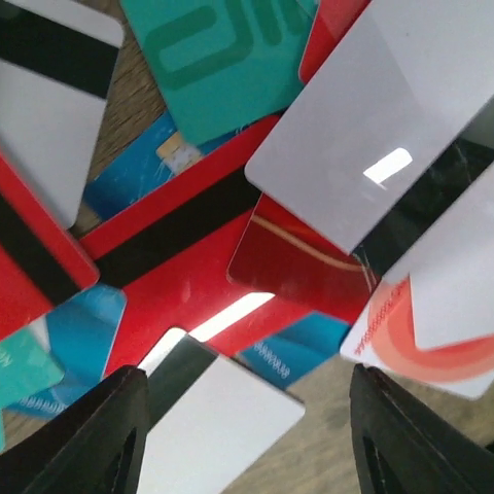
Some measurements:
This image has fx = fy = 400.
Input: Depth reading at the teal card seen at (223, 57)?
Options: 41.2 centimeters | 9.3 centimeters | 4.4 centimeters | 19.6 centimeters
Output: 9.3 centimeters
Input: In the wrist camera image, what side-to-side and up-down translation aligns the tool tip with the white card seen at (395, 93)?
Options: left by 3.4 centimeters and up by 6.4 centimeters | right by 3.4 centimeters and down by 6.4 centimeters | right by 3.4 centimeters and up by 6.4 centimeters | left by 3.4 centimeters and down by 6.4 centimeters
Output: right by 3.4 centimeters and up by 6.4 centimeters
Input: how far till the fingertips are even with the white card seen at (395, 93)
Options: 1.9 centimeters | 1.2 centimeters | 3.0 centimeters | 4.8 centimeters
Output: 3.0 centimeters
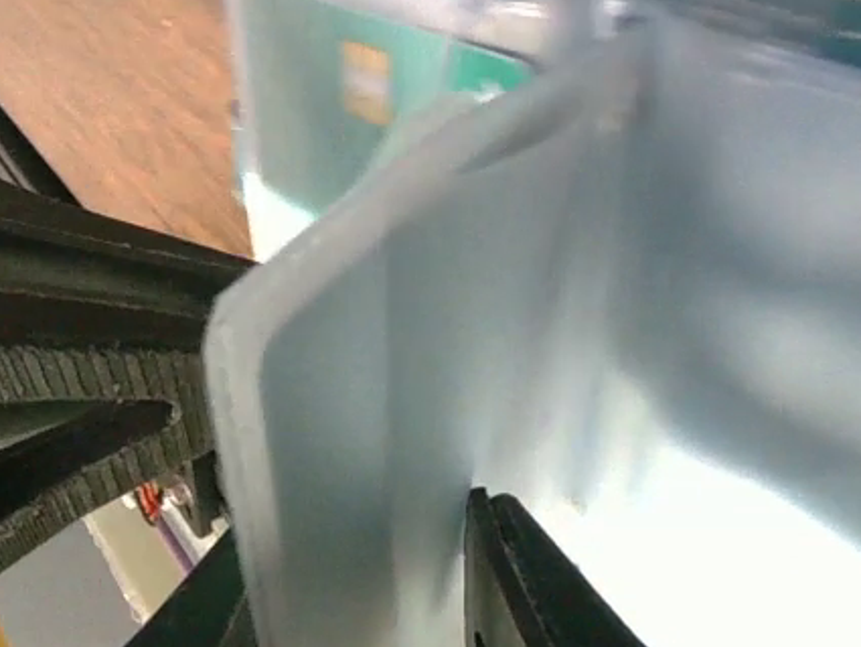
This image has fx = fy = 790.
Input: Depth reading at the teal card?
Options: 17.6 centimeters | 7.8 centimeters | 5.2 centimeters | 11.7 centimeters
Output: 11.7 centimeters
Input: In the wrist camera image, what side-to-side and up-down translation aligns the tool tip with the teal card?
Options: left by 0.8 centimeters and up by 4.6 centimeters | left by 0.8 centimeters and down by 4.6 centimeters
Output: left by 0.8 centimeters and up by 4.6 centimeters
